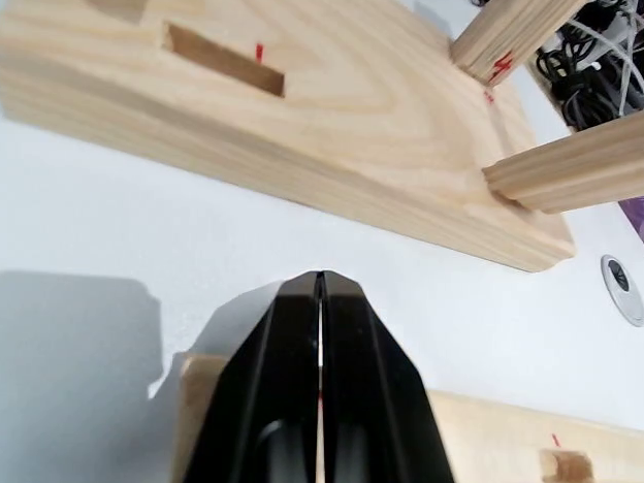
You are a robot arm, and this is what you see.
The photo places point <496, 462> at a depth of 113 mm.
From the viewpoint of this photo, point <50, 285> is 79 mm away.
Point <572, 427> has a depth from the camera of 137 mm.
